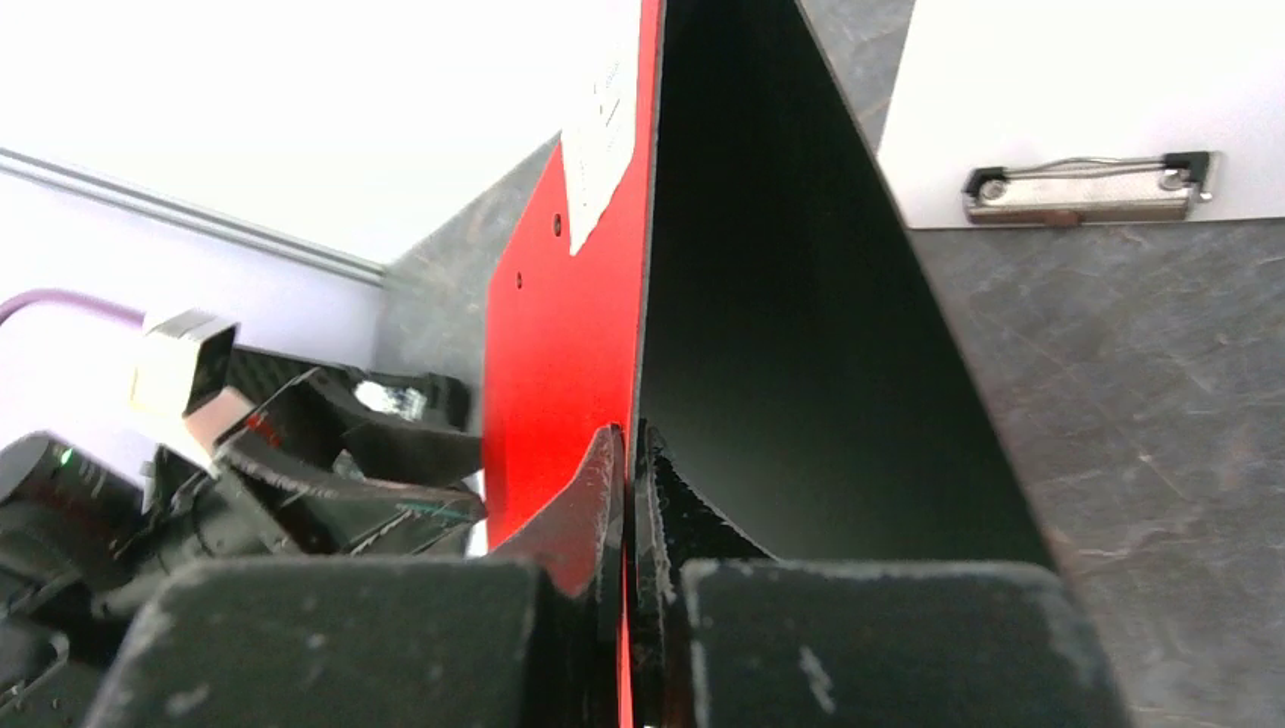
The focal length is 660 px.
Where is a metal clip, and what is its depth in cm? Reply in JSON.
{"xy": [1078, 190], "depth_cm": 29.4}
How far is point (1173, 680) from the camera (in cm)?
23.7
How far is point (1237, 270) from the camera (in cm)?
25.0
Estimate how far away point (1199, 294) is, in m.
0.258
